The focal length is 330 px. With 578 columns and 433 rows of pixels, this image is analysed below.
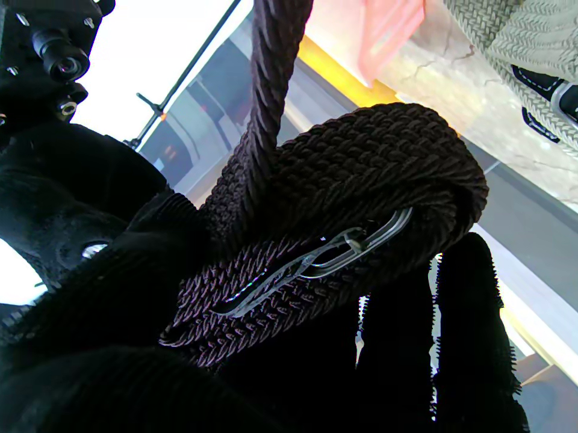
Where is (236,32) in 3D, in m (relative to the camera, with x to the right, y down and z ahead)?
(-0.144, -0.513, 0.946)

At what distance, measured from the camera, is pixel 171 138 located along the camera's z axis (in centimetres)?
100.8

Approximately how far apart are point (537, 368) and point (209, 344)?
14.57 inches

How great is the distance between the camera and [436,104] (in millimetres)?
464

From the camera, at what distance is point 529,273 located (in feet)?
1.18

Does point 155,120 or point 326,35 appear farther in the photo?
point 155,120

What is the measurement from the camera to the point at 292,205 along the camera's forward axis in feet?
0.29

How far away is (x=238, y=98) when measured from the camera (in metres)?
0.88

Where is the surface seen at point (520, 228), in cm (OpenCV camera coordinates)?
(28.6, 1.5, 38.5)

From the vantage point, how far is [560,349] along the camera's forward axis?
0.31m

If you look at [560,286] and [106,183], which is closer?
[106,183]

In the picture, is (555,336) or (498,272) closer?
(555,336)

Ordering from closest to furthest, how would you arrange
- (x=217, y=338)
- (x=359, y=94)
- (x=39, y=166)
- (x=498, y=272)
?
(x=217, y=338), (x=39, y=166), (x=498, y=272), (x=359, y=94)

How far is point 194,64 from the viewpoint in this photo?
1.00 meters

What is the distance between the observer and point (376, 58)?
11.38 inches

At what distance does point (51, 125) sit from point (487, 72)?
33.1 centimetres

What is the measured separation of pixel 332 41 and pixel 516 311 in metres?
0.34

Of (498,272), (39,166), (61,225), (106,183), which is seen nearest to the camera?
(61,225)

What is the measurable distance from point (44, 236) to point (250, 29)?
0.94 m

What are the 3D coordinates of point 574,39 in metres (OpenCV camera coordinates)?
(0.100, -0.062, 0.108)

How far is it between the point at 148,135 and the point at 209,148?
310 millimetres

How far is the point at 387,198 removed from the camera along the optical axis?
0.09 m

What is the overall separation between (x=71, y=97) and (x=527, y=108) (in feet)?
0.92
